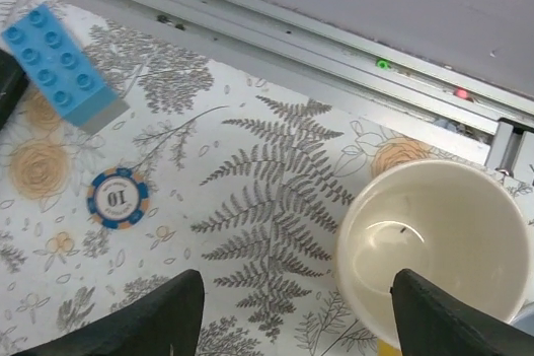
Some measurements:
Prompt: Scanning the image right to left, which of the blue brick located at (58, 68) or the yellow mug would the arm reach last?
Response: the blue brick

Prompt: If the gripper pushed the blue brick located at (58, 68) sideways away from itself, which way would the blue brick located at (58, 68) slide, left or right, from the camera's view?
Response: left

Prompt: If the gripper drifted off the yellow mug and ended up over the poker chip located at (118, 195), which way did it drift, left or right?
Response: left

